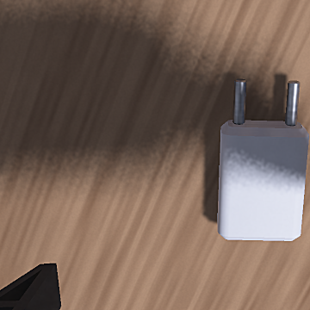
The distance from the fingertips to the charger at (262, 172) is 2.2 inches.
